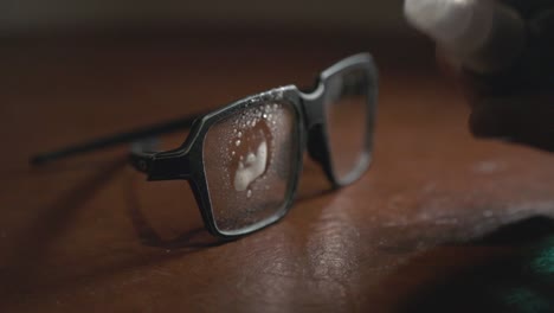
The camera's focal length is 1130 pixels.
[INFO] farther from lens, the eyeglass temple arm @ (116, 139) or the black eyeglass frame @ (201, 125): the eyeglass temple arm
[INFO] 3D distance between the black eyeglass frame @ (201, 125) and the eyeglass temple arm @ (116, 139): 14 cm
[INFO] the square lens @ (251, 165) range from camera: 35 cm
